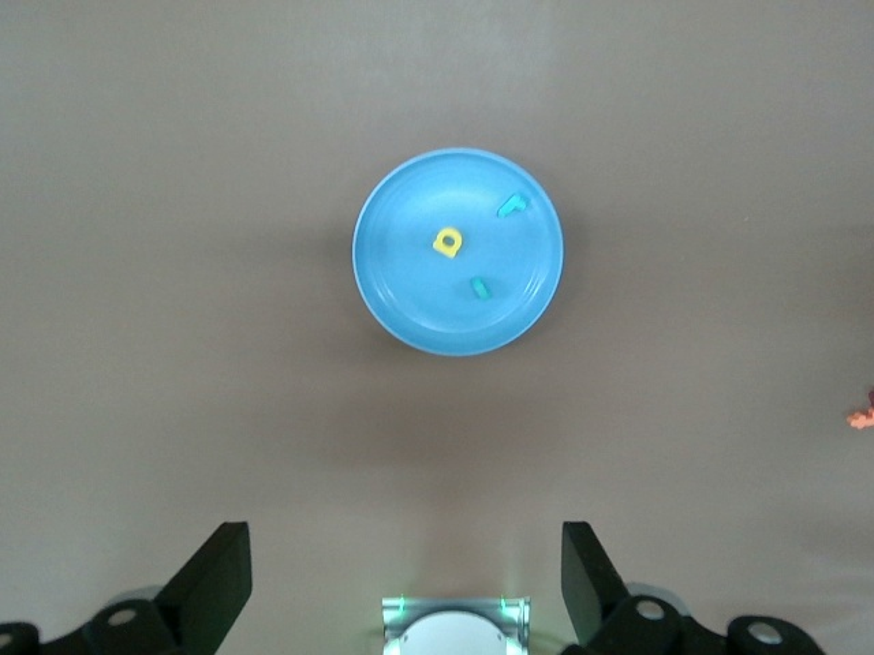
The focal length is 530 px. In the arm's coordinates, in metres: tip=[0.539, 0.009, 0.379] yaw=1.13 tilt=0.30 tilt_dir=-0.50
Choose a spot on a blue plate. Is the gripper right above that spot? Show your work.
Blue plate: pixel (459, 251)
Where the gripper would land: (435, 249)
Error right in the image: about 0.023 m
Error up in the image: about -0.002 m
Image right, in the arm's axes = (cos(yaw), sin(yaw)) = (cos(1.13), sin(1.13)) = (0.427, 0.904)
Image up, in the arm's axes = (-sin(yaw), cos(yaw)) = (-0.904, 0.427)
Move = error right * image right + error up * image up = 0.023 * (0.427, 0.904) + (-0.002) * (-0.904, 0.427) = (0.012, 0.020) m
Target = tip + move = (0.539, 0.009) + (0.012, 0.020) = (0.551, 0.029) m
Length of the move = sqrt(0.012^2 + 0.020^2) = 0.023 m
Lined up (within 0.02 m)? 0.023 >= 0.02, so no
